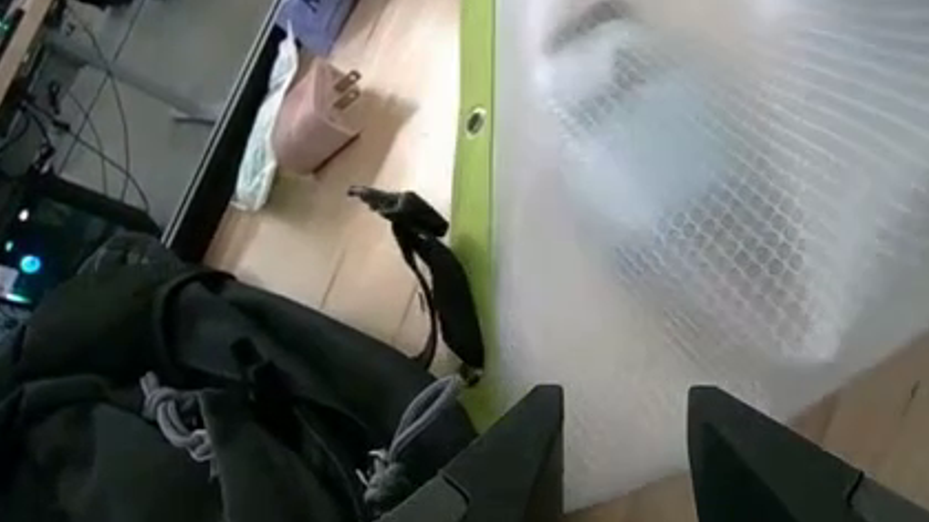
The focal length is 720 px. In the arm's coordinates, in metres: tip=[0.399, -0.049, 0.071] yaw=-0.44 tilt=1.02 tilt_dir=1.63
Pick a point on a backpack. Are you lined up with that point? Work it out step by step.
Backpack: at (180, 436)
Where the gripper would land if it went straight down: (820, 500)
Error right in the picture: about -0.213 m
Error up in the picture: about 0.042 m
Picture right, in the arm's axes = (cos(yaw), sin(yaw)) = (cos(-0.44), sin(-0.44)) = (0.905, -0.426)
Picture up, in the arm's axes = (-sin(yaw), cos(yaw)) = (0.426, 0.905)
Move = error right * picture right + error up * picture up = -0.213 * (0.905, -0.426) + 0.042 * (0.426, 0.905) = (-0.175, 0.129) m
Target = tip + move = (0.399, -0.049) + (-0.175, 0.129) = (0.224, 0.080) m
Distance to move = sqrt((-0.175)^2 + 0.129^2) = 0.217 m
Lined up (within 0.02 m)? 0.217 >= 0.02, so no
